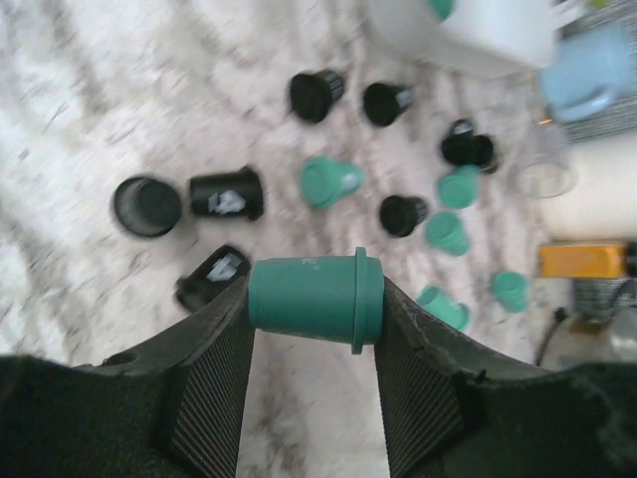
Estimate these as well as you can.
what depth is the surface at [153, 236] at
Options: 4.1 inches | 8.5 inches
8.5 inches
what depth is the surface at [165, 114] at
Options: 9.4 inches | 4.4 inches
9.4 inches
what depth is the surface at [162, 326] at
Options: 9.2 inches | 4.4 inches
9.2 inches
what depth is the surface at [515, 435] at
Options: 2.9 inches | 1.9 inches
1.9 inches
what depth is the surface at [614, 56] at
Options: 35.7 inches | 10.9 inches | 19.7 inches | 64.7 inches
19.7 inches
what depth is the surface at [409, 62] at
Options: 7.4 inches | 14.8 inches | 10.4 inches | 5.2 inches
14.8 inches
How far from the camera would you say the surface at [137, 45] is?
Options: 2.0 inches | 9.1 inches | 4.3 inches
9.1 inches
